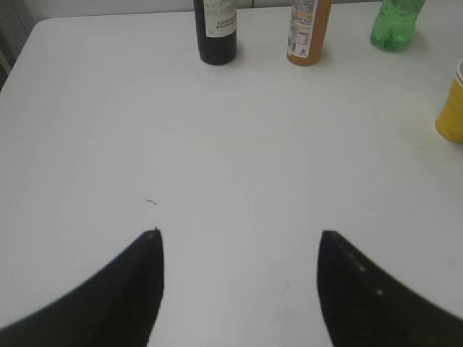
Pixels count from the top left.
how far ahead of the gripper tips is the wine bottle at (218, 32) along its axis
approx. 17 inches

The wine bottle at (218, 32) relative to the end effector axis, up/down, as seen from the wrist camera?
up by 3 inches

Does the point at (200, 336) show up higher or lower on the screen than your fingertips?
lower

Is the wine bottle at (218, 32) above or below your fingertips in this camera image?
above

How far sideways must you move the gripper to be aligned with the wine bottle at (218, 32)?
left by 1 inch

